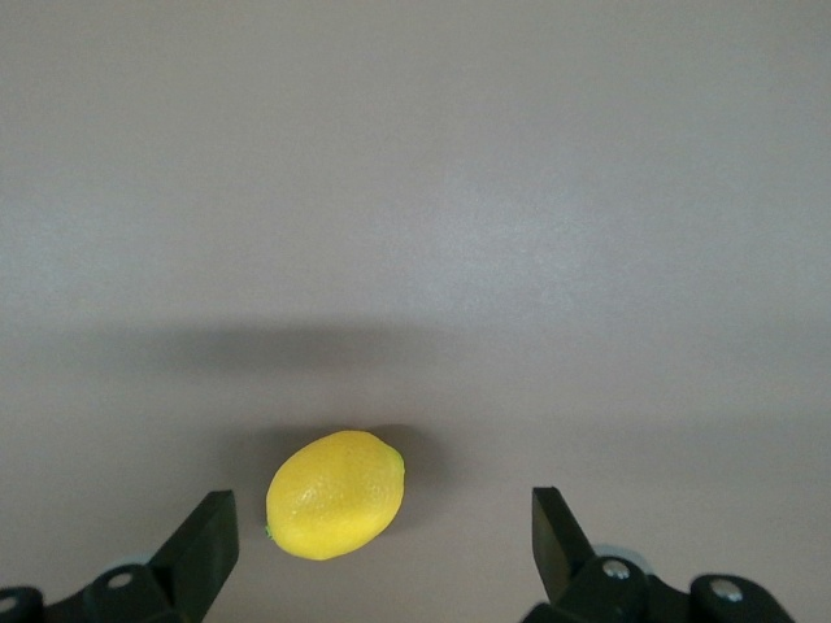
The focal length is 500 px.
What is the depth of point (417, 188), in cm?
31.6
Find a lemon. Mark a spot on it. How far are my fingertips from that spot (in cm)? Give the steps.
Where the fingertips would meet: pixel (385, 496), depth ≈ 16.4 cm
Lemon: pixel (333, 499), depth ≈ 26.6 cm
Forward = object depth - fingertip depth = 26.6 - 16.4 = 10.2 cm
Right of the fingertips ≈ -3.5 cm
Down from the fingertips ≈ 3.9 cm
Total distance = √(forward² + right² + down²) = √(10.2² + (-3.5)² + 3.9²) = 11.5 cm
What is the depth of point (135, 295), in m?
0.32
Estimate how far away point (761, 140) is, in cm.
31.5
